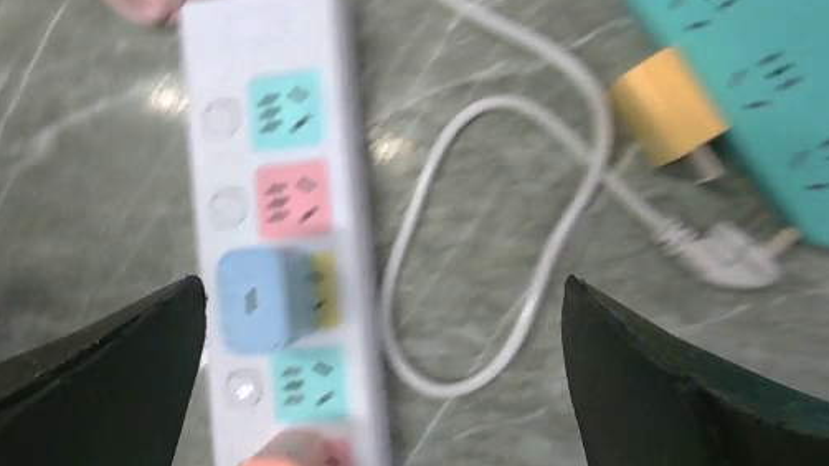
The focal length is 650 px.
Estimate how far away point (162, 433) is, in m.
0.126
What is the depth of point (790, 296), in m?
0.295
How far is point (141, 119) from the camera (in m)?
0.343
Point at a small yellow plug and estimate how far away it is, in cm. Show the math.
Location: (663, 103)
Endpoints: (641, 145), (708, 99)
Size in pixels = √((708 − 641)² + (145 − 99)²) = 81 px
Physical size ≈ 3.3 cm
Depth = focal length × physical size ÷ size in pixels = 650 × 3.3 ÷ 81 = 26.5 cm
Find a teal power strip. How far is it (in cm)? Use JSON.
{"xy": [795, 27], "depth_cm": 26.4}
